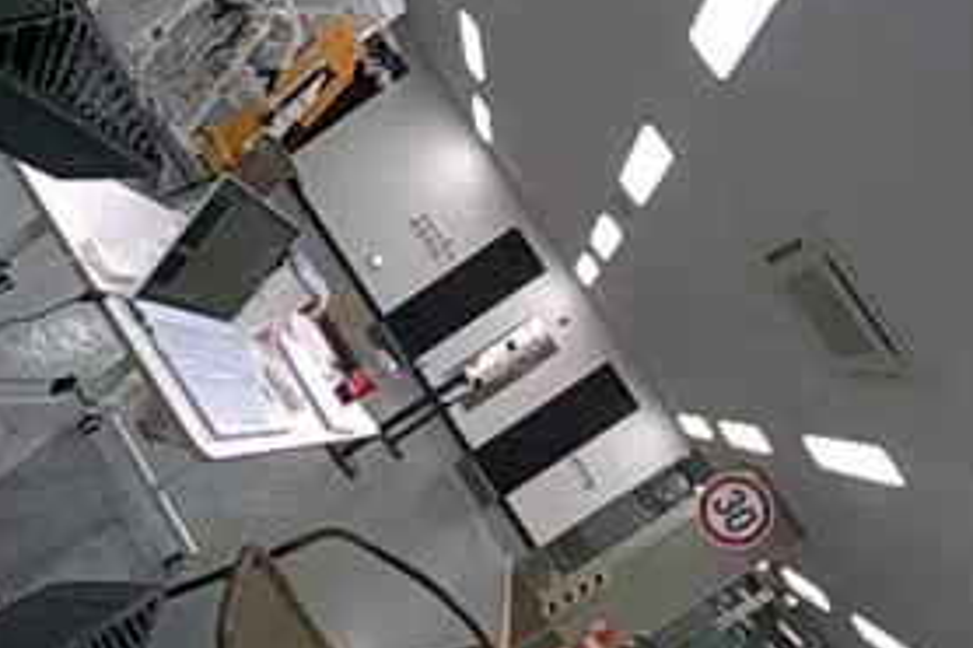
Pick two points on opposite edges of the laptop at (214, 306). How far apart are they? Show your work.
Real size ≈ 36.0 cm
Opposite edges: (212, 432), (216, 187)
Apparent size = √((216 - 212)² + (432 - 187)²) = 245 px
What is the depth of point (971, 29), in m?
2.14
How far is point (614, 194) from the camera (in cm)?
629.9
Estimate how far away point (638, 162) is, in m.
5.24
